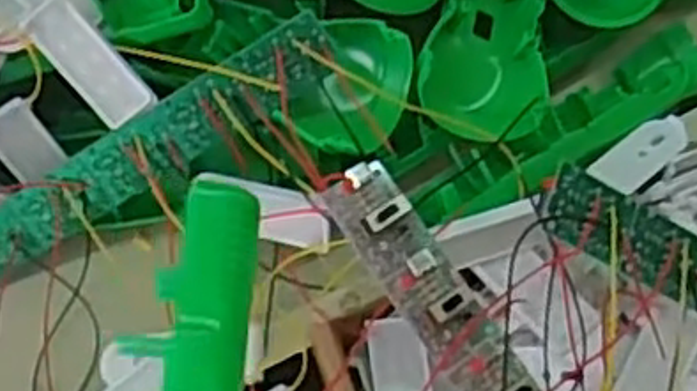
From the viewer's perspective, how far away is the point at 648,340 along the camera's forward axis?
1.235ft

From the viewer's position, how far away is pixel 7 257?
1.400 ft

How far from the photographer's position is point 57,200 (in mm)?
418

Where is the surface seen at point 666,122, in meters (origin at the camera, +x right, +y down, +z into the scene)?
(0.119, -0.027, 0.423)

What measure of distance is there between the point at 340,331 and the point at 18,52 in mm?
151

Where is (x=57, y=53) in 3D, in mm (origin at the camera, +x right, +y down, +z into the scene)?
(-102, -50, 393)

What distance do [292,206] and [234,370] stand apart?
166 mm

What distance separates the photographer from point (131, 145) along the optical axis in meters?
0.407

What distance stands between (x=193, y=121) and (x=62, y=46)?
53 millimetres

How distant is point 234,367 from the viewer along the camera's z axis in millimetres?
249

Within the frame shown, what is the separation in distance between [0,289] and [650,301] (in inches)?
9.34

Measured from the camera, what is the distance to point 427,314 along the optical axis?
13.79 inches

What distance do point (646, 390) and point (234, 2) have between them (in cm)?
20.3

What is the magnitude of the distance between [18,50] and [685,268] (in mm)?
244

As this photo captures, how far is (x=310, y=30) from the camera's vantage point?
1.271 feet

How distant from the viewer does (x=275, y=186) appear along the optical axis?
1.353 feet

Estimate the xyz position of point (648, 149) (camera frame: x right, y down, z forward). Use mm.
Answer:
(112, -17, 419)

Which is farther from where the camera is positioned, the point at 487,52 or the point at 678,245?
the point at 487,52

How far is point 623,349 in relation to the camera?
37.6 centimetres
